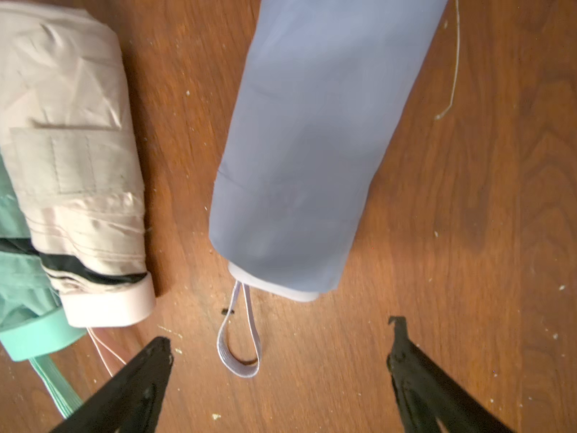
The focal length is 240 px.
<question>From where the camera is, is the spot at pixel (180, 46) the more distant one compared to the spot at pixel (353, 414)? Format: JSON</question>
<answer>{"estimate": false}</answer>
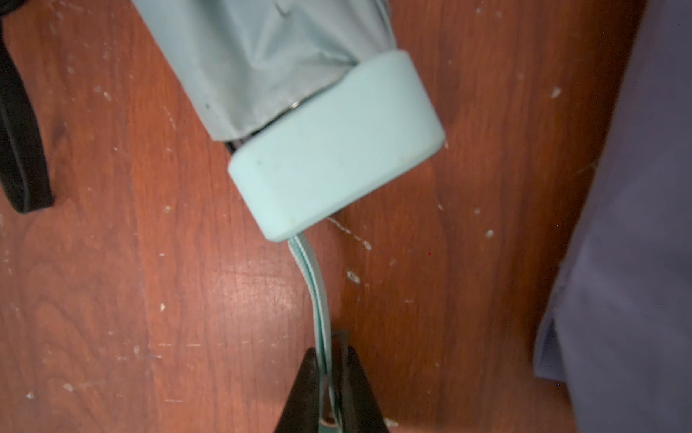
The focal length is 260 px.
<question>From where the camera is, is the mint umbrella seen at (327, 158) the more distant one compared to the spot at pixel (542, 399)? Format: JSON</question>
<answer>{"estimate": false}</answer>
